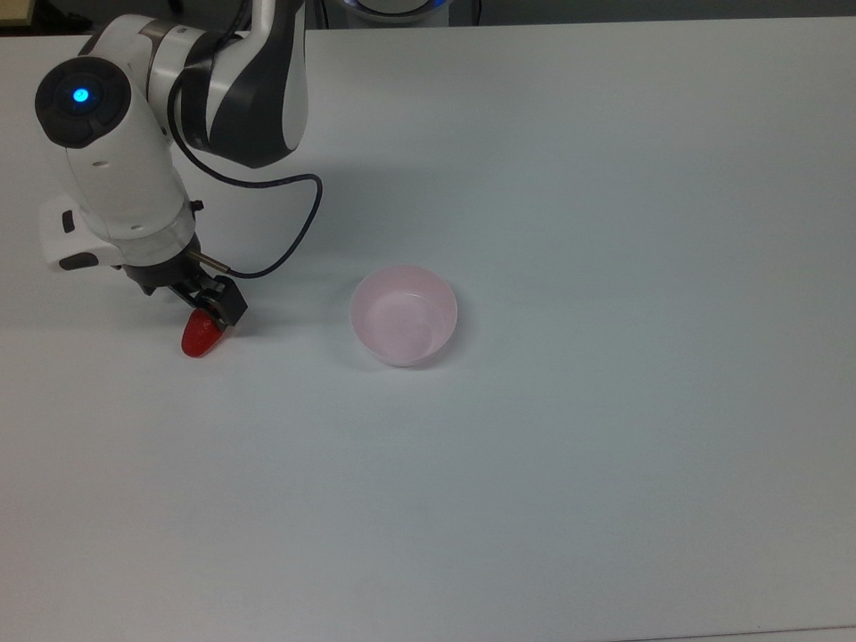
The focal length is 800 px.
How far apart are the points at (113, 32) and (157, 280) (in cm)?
22.4
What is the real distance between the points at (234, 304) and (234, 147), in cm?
20.8
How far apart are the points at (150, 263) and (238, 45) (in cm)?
20.8
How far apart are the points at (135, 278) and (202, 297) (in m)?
0.078
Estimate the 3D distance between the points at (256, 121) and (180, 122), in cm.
6.5
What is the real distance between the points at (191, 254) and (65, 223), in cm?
11.0
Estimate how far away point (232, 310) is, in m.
0.825
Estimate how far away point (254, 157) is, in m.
0.659
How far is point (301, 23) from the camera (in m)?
0.661
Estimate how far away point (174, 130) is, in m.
0.652
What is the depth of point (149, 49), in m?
0.624
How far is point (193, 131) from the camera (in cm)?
64.8
